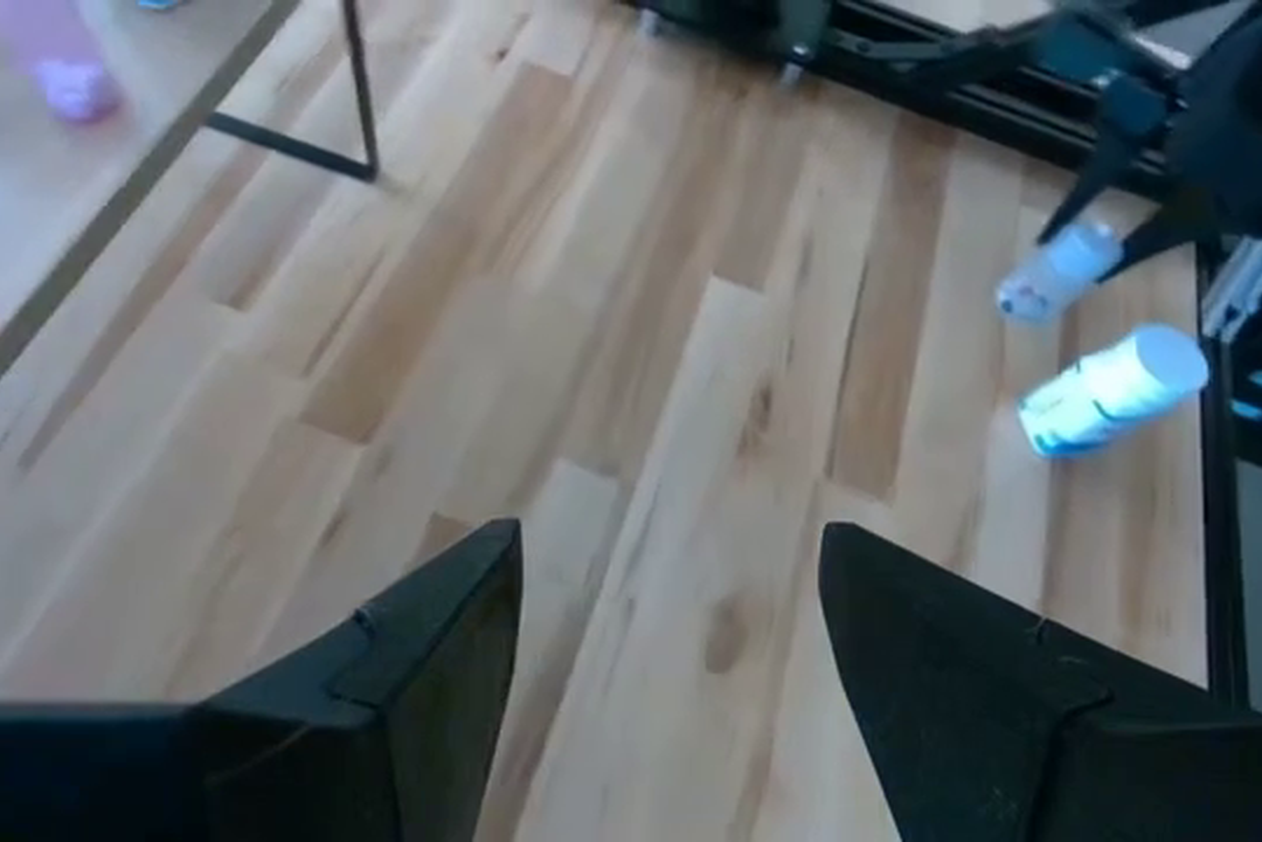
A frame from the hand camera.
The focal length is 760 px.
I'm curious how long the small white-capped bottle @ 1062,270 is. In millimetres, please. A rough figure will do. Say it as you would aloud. seventy-four millimetres
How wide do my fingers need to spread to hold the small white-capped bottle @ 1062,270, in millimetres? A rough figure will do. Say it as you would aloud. thirty-five millimetres
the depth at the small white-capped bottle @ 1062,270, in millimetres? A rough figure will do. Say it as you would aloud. four hundred thirteen millimetres
